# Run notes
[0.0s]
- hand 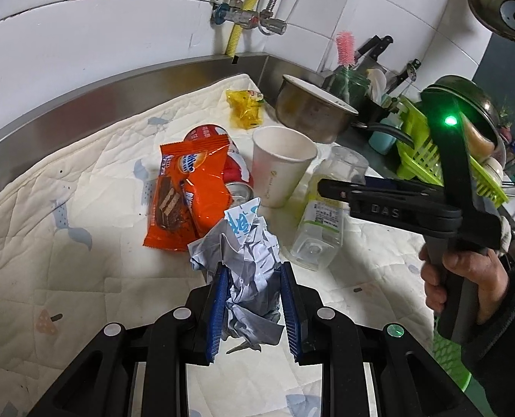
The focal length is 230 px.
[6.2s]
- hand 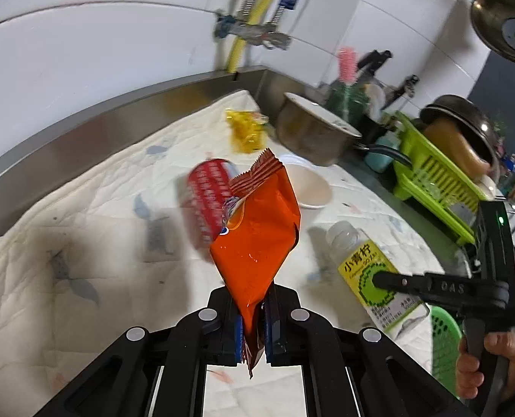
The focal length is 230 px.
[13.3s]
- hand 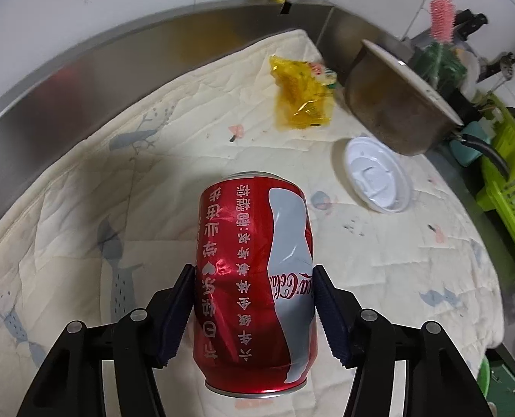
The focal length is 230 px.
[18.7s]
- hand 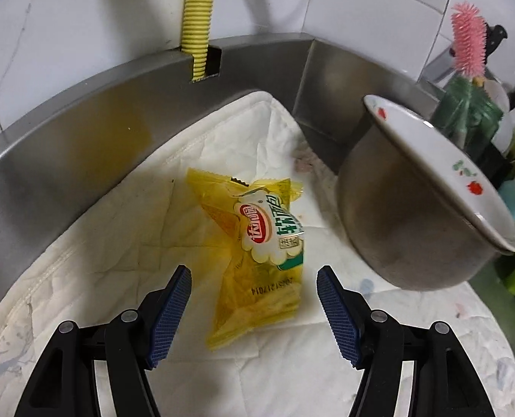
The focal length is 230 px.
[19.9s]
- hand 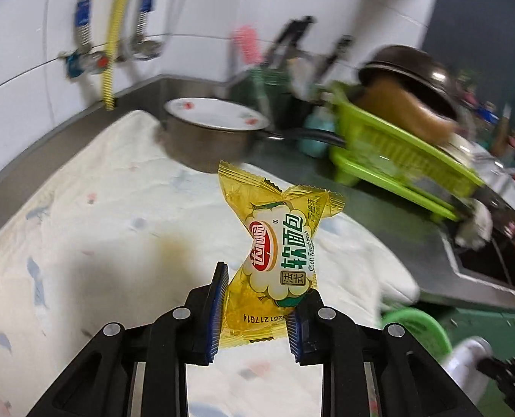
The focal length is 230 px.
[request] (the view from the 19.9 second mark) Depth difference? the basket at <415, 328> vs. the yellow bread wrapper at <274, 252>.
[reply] The basket at <415, 328> is farther by 29.2 centimetres.
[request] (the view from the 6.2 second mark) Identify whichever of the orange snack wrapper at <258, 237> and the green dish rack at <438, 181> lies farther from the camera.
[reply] The green dish rack, by depth.
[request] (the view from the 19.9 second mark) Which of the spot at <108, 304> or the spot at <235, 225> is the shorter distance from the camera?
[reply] Looks like the spot at <108, 304>.
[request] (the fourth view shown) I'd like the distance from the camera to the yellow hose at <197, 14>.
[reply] Close to 10.2 centimetres.
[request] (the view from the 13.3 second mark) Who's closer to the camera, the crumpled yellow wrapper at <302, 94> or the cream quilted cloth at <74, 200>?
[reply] The cream quilted cloth is closer to the camera.
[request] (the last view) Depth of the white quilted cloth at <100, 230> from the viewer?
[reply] Around 27.4 centimetres.
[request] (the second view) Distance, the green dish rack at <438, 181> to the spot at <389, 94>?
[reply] About 36.5 centimetres.
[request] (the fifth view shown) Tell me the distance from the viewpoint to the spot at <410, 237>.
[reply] That's 42.8 centimetres.
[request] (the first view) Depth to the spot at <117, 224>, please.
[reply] Estimated at 21.3 centimetres.
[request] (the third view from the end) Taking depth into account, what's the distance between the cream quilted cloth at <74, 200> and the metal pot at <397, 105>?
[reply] Somewhere around 33.5 centimetres.
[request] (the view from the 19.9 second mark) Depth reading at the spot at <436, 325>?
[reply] I'd estimate 34.2 centimetres.
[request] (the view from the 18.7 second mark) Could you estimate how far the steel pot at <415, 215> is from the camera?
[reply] Close to 12.0 centimetres.
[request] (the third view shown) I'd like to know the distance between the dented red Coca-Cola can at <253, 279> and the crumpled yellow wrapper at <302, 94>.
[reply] About 20.0 centimetres.
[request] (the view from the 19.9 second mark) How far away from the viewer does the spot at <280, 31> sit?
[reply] Maybe 54.0 centimetres.
